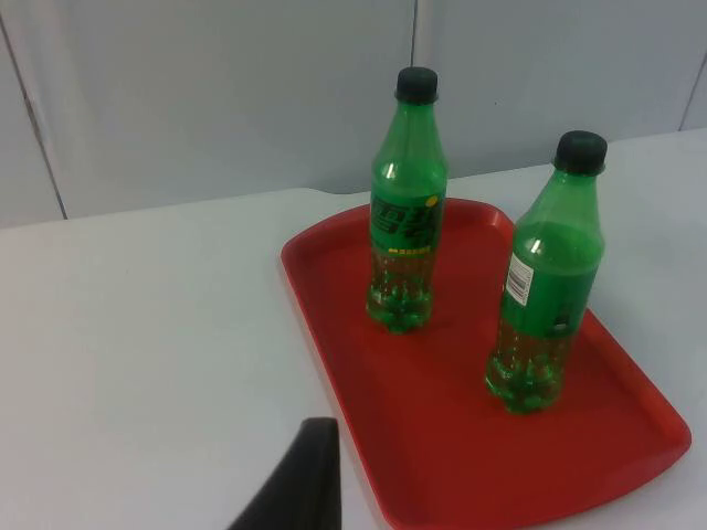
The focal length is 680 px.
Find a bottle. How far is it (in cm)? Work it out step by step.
Position in the image: (558, 240)
Edges: (511, 259), (591, 284)
Size in pixels = sqrt((591 - 511)^2 + (284 - 259)^2) = 84 px
Actual size: about 5.5 cm
Distance from the camera = focal length * actual size / size in pixels = 680 * 5.5 / 84 = 44.5 cm
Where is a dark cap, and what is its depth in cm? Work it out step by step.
Position in the image: (415, 88)
Edges: (397, 85), (436, 85)
Size in pixels = 436 - 397 = 39 px
Actual size: about 2.8 cm
Distance from the camera = focal length * actual size / size in pixels = 680 * 2.8 / 39 = 48.8 cm
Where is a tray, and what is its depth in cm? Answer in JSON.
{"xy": [450, 460], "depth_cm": 52.1}
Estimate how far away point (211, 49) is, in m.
0.670
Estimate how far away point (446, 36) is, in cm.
73.4
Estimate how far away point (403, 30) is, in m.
0.715
